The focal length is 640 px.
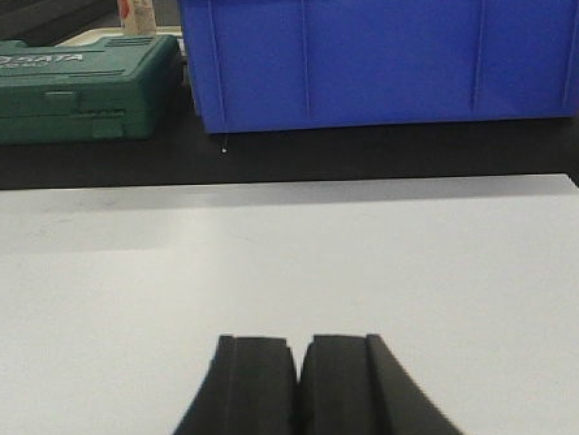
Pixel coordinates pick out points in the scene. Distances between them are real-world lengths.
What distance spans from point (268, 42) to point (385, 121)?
0.162 meters

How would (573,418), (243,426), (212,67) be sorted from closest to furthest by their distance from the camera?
1. (243,426)
2. (573,418)
3. (212,67)

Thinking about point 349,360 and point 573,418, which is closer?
point 349,360

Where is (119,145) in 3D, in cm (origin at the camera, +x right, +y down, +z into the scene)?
(-20.3, -8.6, 77.0)

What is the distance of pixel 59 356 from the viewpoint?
1.542 ft

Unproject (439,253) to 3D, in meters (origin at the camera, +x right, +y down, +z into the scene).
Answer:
(0.132, 0.032, 0.568)

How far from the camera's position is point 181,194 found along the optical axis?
0.715 metres

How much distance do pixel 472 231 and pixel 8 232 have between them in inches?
18.06

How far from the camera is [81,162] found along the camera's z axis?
2.495ft

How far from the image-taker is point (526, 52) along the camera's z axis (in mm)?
701

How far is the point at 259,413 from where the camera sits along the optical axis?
0.091 metres

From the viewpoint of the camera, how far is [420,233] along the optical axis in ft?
1.971

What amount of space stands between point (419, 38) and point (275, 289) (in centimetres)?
34.2

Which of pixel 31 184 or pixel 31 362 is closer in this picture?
pixel 31 362

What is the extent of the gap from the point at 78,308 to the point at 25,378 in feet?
0.279

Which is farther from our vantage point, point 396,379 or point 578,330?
point 578,330

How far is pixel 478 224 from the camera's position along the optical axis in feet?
1.998

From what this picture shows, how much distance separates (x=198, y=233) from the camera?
24.76 inches

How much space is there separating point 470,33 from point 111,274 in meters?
0.449

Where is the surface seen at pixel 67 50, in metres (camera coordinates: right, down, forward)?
(-0.305, -0.230, 0.889)

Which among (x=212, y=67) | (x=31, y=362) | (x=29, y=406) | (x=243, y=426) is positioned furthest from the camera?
(x=212, y=67)

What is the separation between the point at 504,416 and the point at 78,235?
435 mm

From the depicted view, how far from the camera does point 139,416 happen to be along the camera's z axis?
0.408 m
